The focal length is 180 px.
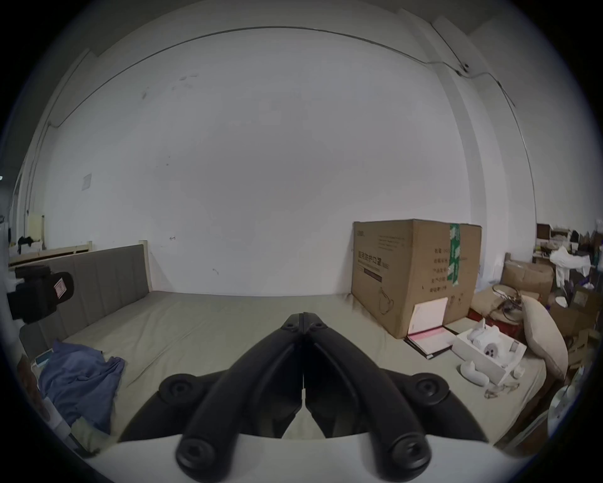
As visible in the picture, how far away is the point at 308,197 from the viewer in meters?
1.131

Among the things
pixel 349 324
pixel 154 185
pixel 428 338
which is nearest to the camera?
pixel 428 338

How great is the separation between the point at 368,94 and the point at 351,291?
159.8cm

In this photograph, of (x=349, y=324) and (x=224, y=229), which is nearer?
(x=349, y=324)

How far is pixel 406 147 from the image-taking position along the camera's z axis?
45.46 inches

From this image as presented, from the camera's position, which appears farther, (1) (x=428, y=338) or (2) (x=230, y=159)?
(2) (x=230, y=159)

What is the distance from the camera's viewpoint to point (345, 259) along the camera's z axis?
1.190 meters

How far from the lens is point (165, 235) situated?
1041 millimetres

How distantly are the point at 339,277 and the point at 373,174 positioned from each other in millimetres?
768

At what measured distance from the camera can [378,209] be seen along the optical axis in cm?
117.8

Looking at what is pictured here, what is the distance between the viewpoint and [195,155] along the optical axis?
1021 mm

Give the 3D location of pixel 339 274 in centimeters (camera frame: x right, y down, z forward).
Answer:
(26.2, 22.5, 119.2)

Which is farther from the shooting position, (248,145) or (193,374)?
(248,145)

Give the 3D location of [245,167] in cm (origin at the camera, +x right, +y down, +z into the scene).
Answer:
(-36.8, -48.6, 107.2)

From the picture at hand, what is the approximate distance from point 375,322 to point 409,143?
136.8 centimetres

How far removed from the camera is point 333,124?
1.101 meters

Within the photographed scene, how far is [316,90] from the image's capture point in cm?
106.5

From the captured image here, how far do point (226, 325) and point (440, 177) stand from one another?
6.280ft

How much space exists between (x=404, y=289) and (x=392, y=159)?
1023 millimetres

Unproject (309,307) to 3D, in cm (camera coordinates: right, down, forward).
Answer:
(4.4, 37.3, 97.8)

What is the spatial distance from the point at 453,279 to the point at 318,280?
2.683 feet

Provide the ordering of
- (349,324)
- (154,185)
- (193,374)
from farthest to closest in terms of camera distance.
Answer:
1. (154,185)
2. (349,324)
3. (193,374)

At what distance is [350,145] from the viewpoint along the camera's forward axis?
44.28 inches
